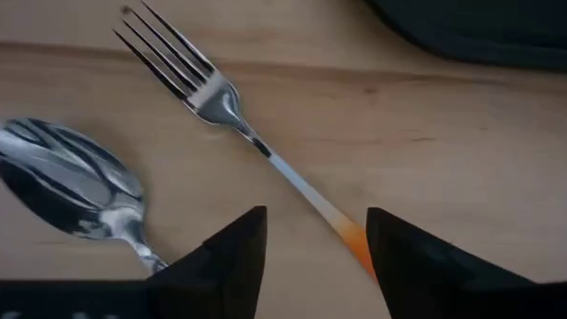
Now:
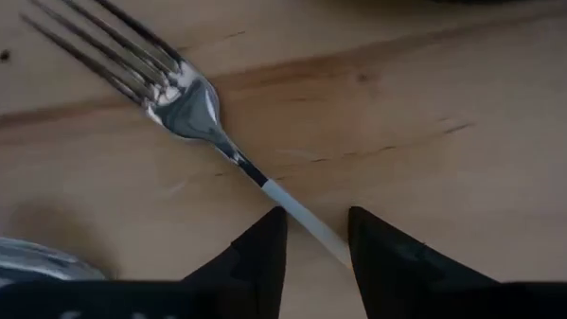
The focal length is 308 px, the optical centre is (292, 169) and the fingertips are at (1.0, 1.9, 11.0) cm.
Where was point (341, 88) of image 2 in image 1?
[351, 93]
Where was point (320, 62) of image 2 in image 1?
[336, 72]
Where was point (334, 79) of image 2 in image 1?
[346, 86]
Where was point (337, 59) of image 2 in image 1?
[350, 73]
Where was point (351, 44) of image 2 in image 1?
[363, 67]
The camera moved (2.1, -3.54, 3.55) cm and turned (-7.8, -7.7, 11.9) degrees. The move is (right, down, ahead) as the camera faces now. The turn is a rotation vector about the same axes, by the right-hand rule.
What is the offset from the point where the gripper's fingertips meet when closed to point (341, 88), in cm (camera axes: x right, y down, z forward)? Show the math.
Same point in image 1: (351, 93)
Lens distortion: small
Corrected for the turn = (351, 93) rotated by (7.8, 7.7, -11.9) degrees = (376, 27)
Disparity in y = 27 - 88 = -61 px
Pixels from centre = 27 - 169 = -142 px
Depth = (focal length × move down - pixels from centre × move ahead) / disparity = (308 × (-3.54) - (-142) × 3.55) / (-61) = (-1090.32 - (-504.1)) / (-61) = -586.22 / (-61) = 9.6 cm
Right of the camera = (x - centre x) × depth / focal length = (341 - 292) × 9.6 / 308 = 1.5 cm
Down from the camera = (y - centre y) × depth / focal length = (88 - 169) × 9.6 / 308 = -2.5 cm
From the fingertips = (right, down, depth) - fingertips = (1.5, -2.5, 9.6) - (1.0, 1.9, 11.0) = (0.5, -4.4, -1.4) cm
Between the fingers? no
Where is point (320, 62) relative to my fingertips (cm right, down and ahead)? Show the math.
Same point in image 1: (336, 72)
Lens distortion: small
Corrected for the turn = (336, 72) rotated by (7.8, 7.7, -11.9) degrees = (355, 8)
Disparity in y = 8 - 62 = -54 px
Pixels from centre = 8 - 169 = -161 px
Depth = (focal length × move down - pixels from centre × move ahead) / disparity = (308 × (-3.54) - (-161) × 3.55) / (-54) = (-1090.32 - (-571.55)) / (-54) = -518.77 / (-54) = 9.6 cm
Right of the camera = (x - centre x) × depth / focal length = (320 - 292) × 9.6 / 308 = 0.9 cm
Down from the camera = (y - centre y) × depth / focal length = (62 - 169) × 9.6 / 308 = -3.3 cm
From the fingertips = (right, down, depth) - fingertips = (0.9, -3.3, 9.6) - (1.0, 1.9, 11.0) = (-0.1, -5.2, -1.4) cm
Between the fingers? no
